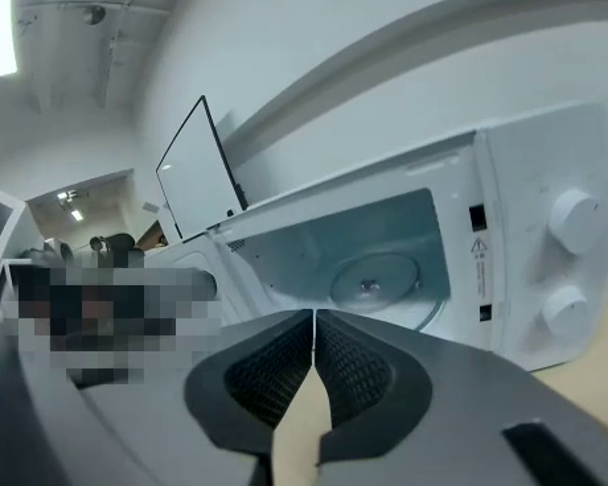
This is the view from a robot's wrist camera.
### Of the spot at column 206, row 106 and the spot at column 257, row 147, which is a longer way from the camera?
the spot at column 257, row 147

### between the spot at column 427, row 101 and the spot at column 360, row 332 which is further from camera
the spot at column 427, row 101

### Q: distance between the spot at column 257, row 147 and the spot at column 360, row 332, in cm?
127.5 cm

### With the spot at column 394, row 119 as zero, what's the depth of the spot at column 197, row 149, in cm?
40.6 cm

